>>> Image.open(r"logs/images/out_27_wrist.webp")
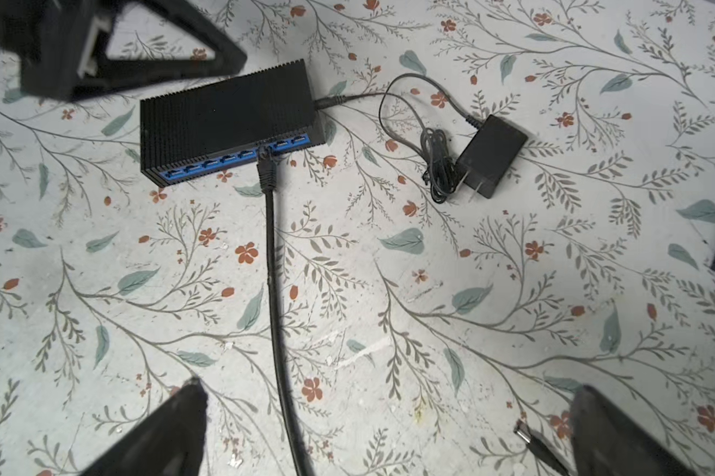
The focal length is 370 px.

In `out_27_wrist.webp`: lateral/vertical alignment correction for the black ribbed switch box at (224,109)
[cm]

left 13.0 cm; up 1.2 cm

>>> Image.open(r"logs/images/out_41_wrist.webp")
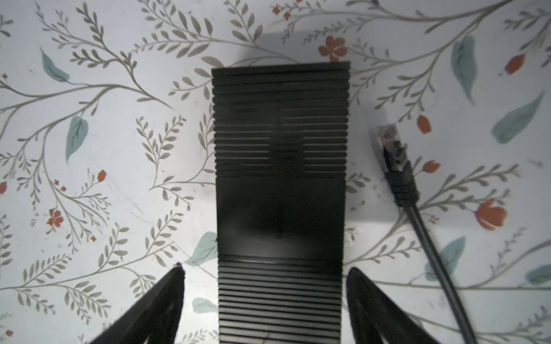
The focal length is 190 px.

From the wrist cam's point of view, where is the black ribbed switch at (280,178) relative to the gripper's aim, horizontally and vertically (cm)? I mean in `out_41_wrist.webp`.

right 0.9 cm; up 3.9 cm

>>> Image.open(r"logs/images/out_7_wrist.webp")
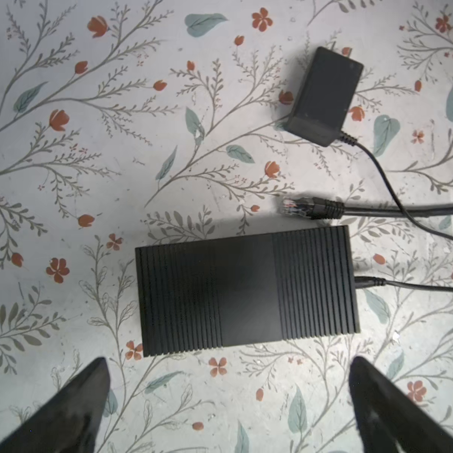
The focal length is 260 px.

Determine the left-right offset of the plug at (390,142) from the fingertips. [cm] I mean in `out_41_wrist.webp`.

right 6.6 cm

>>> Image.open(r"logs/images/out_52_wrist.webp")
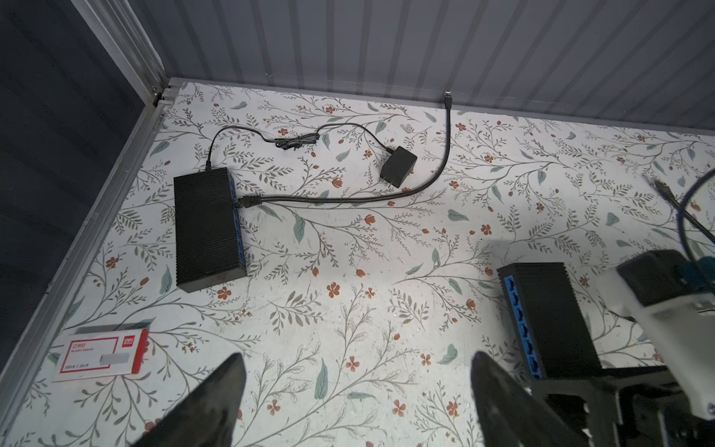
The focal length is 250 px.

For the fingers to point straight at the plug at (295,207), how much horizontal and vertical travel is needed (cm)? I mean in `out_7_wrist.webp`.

right 5.0 cm; up 1.7 cm

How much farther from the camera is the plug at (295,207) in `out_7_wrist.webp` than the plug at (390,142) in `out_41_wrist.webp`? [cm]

8.3 cm

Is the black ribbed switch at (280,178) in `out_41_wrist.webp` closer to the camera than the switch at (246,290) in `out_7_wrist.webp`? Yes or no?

yes

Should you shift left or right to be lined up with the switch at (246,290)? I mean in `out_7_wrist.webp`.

right

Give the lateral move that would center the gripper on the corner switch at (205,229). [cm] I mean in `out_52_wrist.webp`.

left 17.8 cm

